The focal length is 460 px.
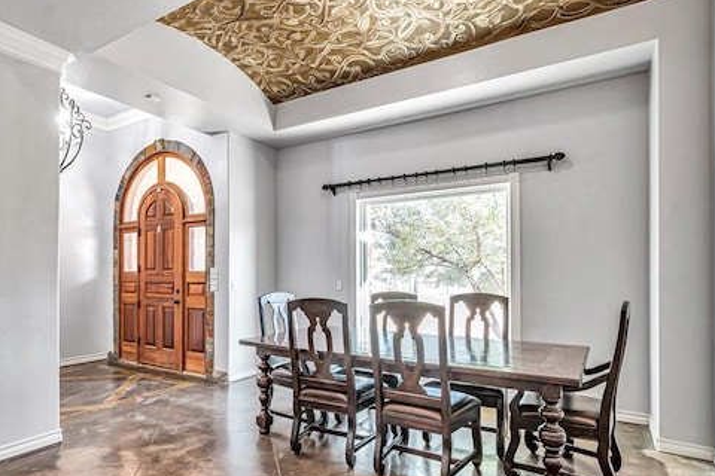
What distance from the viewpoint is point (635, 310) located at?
11.6 feet

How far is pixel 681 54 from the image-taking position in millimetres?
3081

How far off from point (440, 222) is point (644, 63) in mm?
1929

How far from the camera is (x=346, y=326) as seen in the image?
2.60 metres

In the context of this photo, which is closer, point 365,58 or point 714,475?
point 714,475

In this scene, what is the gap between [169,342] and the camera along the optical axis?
17.0ft

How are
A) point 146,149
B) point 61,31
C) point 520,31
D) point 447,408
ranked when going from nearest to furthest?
1. point 447,408
2. point 61,31
3. point 520,31
4. point 146,149

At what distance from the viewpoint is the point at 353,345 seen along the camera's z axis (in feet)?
9.73

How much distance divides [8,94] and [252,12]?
1728mm

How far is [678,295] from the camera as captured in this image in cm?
298

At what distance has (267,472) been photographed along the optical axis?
2.57 metres

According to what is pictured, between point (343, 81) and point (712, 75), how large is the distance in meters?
2.73

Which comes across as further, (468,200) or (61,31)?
(468,200)

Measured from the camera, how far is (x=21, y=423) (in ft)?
8.89

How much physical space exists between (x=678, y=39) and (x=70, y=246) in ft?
20.4

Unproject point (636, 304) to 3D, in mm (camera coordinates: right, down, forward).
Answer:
(2101, 511, 3545)

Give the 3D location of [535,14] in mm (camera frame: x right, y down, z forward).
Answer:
(1247, -1574, 3397)

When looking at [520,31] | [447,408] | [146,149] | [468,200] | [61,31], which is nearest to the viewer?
[447,408]

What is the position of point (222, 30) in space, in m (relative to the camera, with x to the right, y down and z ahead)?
(-1.09, -1.65, 3.68)

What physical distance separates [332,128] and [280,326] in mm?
2130

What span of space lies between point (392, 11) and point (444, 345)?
8.10ft

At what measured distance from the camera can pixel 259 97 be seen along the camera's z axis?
462 cm

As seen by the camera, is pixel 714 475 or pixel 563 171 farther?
pixel 563 171
